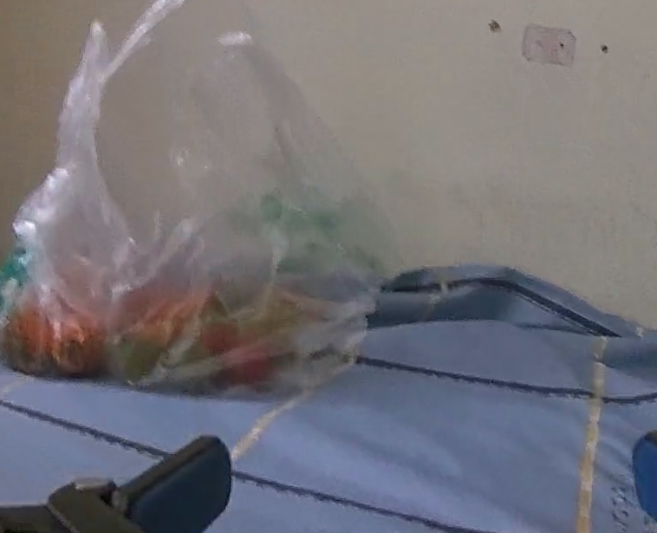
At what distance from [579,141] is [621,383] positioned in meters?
0.168

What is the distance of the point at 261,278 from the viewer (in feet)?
1.218

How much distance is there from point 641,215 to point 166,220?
310 millimetres

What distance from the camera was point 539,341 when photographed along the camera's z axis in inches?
15.64

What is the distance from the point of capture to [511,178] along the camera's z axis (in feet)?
1.412

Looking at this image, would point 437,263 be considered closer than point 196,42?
No

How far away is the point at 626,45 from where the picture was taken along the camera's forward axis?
0.384m

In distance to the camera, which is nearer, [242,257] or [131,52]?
[131,52]

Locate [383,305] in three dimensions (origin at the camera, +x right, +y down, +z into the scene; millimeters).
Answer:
(37, 27, 440)

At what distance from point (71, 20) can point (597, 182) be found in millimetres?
447

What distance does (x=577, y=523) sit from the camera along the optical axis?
22.2cm

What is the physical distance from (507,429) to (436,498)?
80mm

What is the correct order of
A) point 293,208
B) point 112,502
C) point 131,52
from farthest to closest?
point 293,208 > point 131,52 > point 112,502

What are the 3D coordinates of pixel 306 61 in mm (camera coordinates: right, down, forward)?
(-19, -148, 453)

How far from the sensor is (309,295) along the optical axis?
38.8cm

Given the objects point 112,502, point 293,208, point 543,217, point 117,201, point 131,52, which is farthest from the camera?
point 543,217

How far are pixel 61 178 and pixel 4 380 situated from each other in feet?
0.391

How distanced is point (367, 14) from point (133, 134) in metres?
0.190

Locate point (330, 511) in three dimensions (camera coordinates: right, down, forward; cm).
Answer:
(-0.1, 9.3, 23.5)

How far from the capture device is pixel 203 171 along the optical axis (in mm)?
346

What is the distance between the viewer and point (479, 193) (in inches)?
17.31

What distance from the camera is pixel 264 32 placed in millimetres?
457

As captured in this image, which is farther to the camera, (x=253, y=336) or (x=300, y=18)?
(x=300, y=18)
